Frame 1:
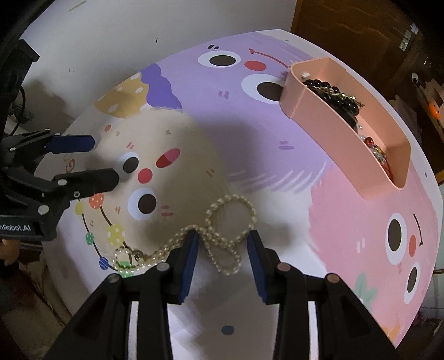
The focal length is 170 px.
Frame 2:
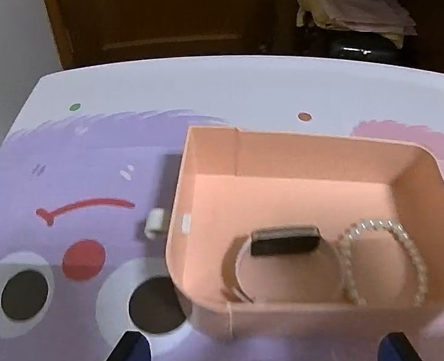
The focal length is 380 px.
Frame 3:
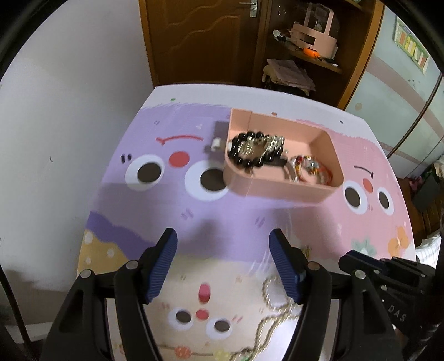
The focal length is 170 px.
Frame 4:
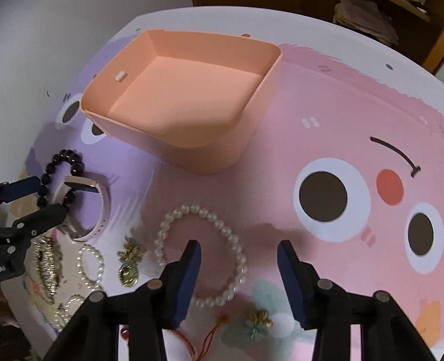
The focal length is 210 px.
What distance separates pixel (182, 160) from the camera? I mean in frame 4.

145 mm or so.

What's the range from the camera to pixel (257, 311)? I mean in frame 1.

It's roughly 109 mm from the lens.

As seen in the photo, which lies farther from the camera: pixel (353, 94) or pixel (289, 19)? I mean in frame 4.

Looks like pixel (289, 19).

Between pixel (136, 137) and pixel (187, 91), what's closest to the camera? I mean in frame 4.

Going with pixel (136, 137).

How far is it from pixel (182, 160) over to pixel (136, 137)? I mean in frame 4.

I'd say 44 mm.

